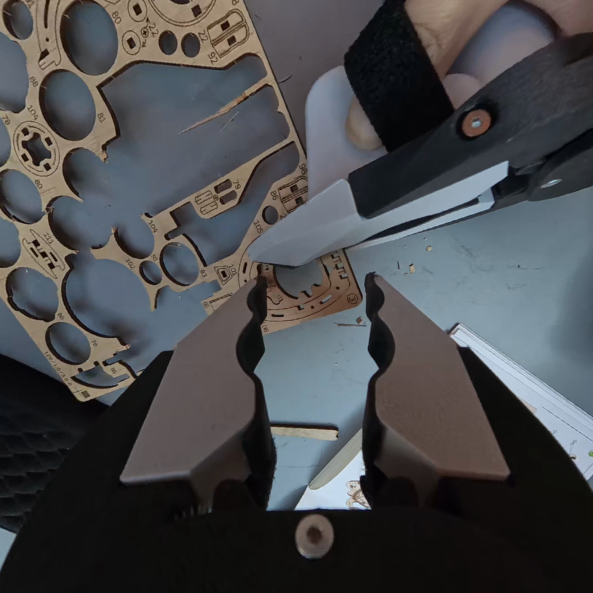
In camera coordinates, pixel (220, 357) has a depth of 92 mm.
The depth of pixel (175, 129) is 160 mm.
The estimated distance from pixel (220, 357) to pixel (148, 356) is 131 mm.
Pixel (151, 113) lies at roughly 159 mm from the camera.
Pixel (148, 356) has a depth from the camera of 203 mm.
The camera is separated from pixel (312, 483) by 222 mm.
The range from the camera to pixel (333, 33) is 142 mm.
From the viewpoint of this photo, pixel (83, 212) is 177 mm away.
